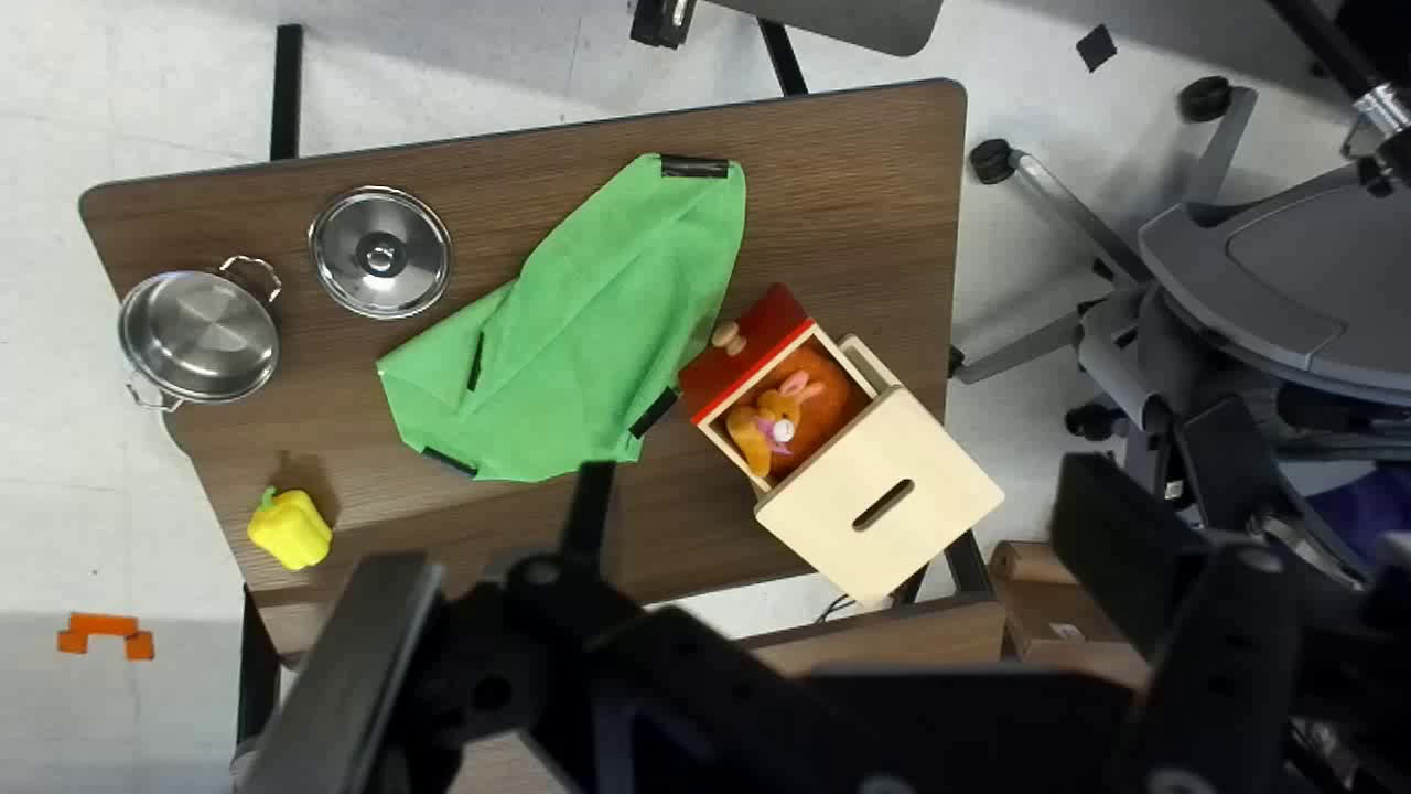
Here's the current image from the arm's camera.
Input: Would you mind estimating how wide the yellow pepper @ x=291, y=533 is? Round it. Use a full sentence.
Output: The breadth of the yellow pepper @ x=291, y=533 is about 0.06 m.
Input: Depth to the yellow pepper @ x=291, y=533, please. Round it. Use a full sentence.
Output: The camera depth at the yellow pepper @ x=291, y=533 is 0.64 m.
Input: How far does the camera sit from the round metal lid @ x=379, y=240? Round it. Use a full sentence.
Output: From where the picture was taken, the round metal lid @ x=379, y=240 is about 0.58 m away.
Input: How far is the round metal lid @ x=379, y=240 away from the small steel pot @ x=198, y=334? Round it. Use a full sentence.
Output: The 3D distance between the round metal lid @ x=379, y=240 and the small steel pot @ x=198, y=334 comes to 0.15 m.
